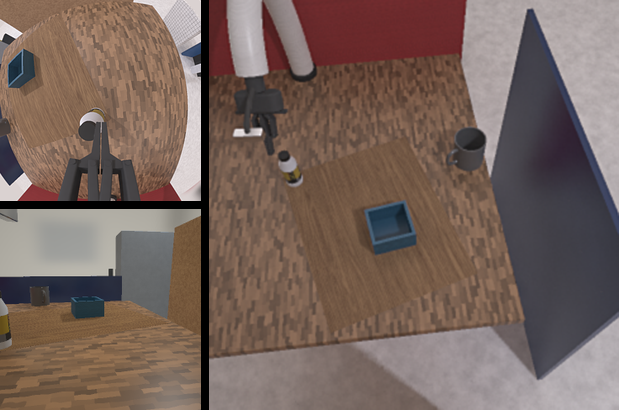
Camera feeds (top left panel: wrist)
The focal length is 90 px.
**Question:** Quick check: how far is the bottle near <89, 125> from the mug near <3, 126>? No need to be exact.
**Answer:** 469 millimetres

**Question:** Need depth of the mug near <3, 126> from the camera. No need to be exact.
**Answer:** 234 millimetres

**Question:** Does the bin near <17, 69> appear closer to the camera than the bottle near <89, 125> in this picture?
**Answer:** Nope

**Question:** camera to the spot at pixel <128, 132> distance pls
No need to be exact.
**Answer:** 240 millimetres

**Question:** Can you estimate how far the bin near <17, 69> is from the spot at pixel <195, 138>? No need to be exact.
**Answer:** 2647 millimetres

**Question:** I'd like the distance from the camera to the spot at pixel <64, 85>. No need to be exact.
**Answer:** 247 millimetres

